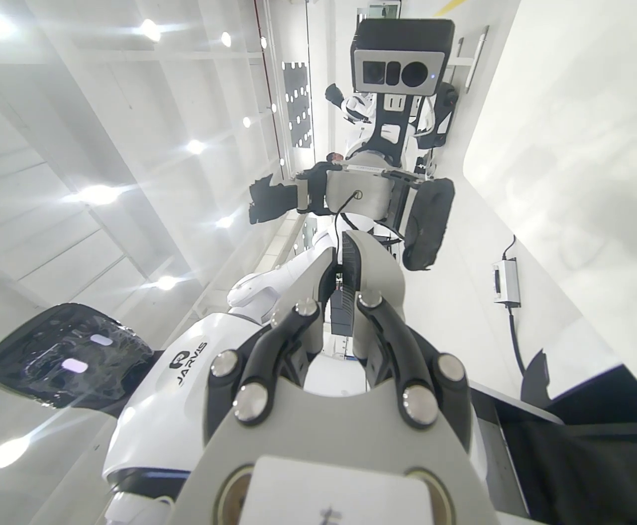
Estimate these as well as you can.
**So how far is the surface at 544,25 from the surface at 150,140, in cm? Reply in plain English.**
The distance from the surface at 544,25 to the surface at 150,140 is 541.9 cm.

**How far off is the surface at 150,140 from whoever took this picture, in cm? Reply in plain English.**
The estimated depth of the surface at 150,140 from the camera is 400.2 cm.

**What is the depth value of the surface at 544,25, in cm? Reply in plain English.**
The distance from the camera to the surface at 544,25 is 35.1 cm.

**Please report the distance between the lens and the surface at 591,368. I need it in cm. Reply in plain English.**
From the viewpoint of this photo, the surface at 591,368 is 52.5 cm away.

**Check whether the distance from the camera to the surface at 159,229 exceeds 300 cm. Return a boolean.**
True

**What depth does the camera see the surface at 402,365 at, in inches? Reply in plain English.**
The range from the camera to the surface at 402,365 is 2.6 in.

